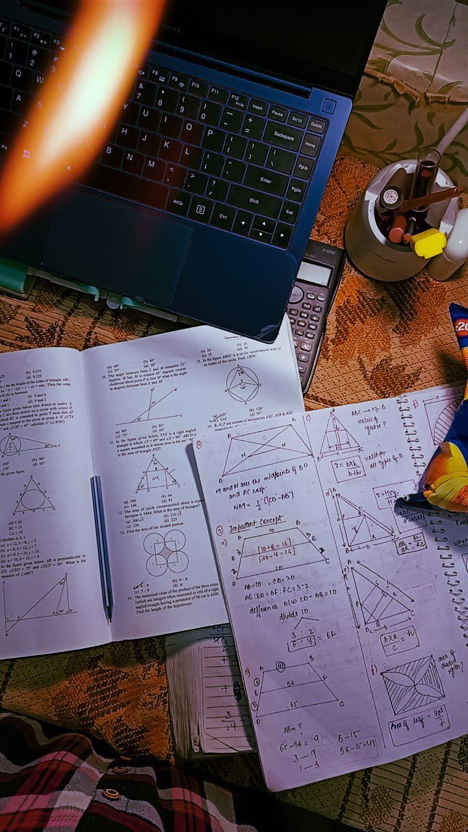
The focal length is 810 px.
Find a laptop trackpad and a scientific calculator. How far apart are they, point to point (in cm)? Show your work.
Laptop trackpad: pixel (117, 248), depth ≈ 59.8 cm
Scientific calculator: pixel (312, 303), depth ≈ 62.1 cm
Difference across the image ≈ 15.1 cm
Depth difference = 62.1 - 59.8 = 2.3 cm
Straight-line distance = √(difference across the image² + depth difference²) = √(15.1² + 2.3²) = 15.3 cm
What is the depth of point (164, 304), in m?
0.605
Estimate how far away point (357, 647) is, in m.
0.597
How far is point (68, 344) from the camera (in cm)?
63.1
